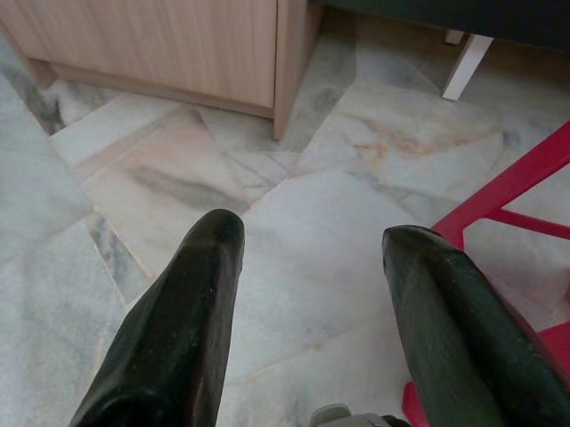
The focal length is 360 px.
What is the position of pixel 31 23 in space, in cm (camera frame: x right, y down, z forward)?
(-48.5, -35.5, 68.1)

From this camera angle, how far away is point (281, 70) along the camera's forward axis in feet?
2.10

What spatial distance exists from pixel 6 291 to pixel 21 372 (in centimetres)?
14.3

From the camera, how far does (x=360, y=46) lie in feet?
3.26

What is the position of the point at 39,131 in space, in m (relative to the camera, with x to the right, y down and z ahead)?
(-0.540, -0.174, 0.781)

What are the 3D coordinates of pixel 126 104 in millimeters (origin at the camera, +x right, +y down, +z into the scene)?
(-377, -248, 837)

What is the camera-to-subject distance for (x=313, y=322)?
60.2cm

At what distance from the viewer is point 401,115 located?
0.87 meters

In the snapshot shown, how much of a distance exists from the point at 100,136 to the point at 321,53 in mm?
594

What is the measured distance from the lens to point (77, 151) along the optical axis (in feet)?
2.49

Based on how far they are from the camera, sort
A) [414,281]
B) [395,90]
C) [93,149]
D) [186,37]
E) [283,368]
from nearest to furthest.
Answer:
[414,281] → [283,368] → [186,37] → [93,149] → [395,90]

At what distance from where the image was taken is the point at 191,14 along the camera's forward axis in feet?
1.91

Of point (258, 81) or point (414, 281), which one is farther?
point (258, 81)

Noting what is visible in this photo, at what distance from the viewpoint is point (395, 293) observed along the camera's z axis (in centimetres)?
9.4

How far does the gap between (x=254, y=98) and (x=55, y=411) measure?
612 mm

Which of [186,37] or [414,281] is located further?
[186,37]

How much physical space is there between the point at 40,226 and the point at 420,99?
2.880 ft

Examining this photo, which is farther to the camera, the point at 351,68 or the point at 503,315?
the point at 351,68

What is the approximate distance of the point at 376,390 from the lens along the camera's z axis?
0.55 meters

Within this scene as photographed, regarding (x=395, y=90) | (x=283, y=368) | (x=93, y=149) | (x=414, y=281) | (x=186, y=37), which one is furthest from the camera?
(x=395, y=90)

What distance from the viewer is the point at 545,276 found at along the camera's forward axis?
26.27 inches

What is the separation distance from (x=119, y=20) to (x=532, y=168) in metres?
0.68

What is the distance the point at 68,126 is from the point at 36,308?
0.41m
